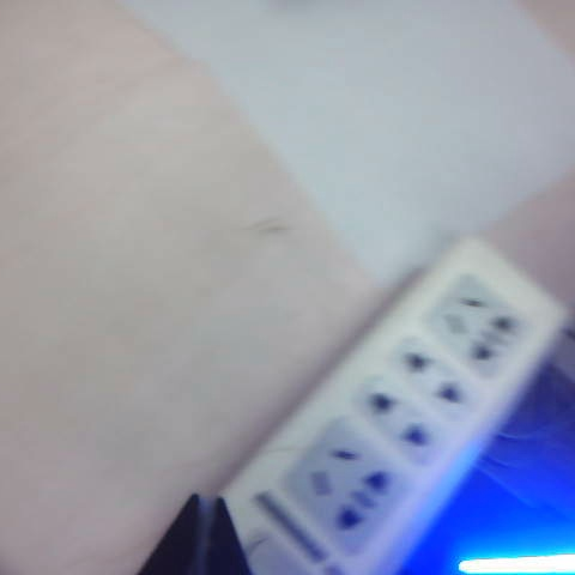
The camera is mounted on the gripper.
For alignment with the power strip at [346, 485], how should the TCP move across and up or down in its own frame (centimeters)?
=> 4.0 to the right, 7.6 down
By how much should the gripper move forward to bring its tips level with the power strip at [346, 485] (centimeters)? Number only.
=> 7.2
